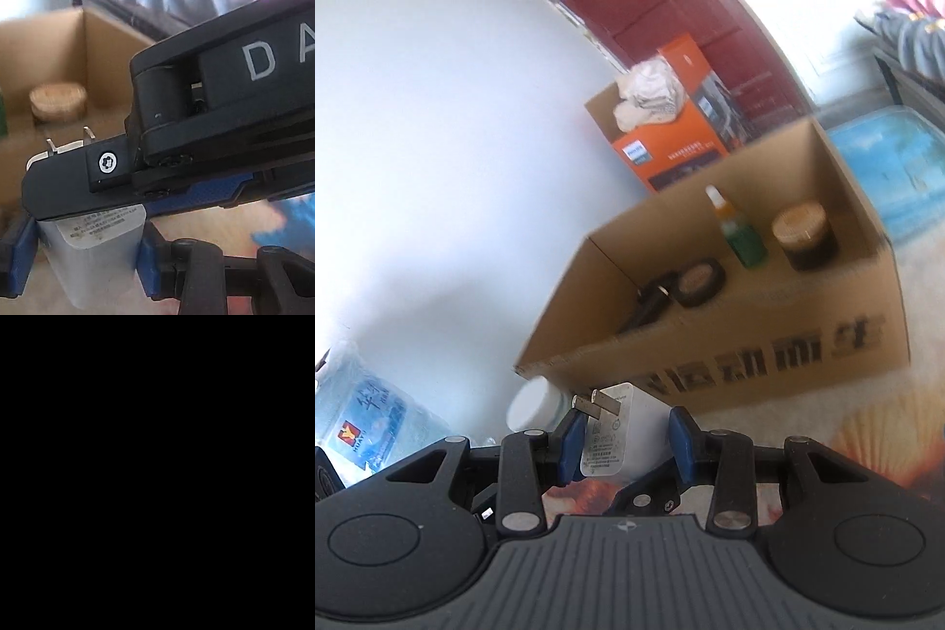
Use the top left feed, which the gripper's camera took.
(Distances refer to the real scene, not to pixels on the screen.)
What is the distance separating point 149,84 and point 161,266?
0.059m

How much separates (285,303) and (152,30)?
2.965 ft

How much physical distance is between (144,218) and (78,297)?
0.041m

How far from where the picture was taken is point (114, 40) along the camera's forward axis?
1.205 ft

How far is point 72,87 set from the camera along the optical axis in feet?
1.264

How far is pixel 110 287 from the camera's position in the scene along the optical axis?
0.132 meters

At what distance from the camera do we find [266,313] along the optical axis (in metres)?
0.084

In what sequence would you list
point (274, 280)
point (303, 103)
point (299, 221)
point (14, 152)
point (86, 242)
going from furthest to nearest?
1. point (299, 221)
2. point (14, 152)
3. point (86, 242)
4. point (274, 280)
5. point (303, 103)

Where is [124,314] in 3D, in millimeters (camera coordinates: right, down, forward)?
(-18, 100, 240)

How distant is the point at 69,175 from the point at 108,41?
301 millimetres

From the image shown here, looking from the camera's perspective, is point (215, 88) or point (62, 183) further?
point (62, 183)

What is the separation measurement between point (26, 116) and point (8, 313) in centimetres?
25.1

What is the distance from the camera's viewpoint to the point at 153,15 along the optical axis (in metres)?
0.830

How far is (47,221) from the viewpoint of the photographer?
0.362ft

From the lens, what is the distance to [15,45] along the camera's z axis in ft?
1.258

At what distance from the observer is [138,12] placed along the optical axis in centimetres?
89.1

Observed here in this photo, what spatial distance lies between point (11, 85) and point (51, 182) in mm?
333

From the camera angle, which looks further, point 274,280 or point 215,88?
point 274,280

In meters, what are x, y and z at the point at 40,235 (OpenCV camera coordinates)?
(-0.038, 0.026, 0.125)

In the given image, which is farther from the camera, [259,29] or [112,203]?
[112,203]

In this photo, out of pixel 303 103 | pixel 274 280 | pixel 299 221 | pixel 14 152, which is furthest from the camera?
pixel 299 221

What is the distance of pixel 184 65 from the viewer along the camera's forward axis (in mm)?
63

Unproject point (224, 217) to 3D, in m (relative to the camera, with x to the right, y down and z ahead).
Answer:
(0.056, 0.049, 0.321)
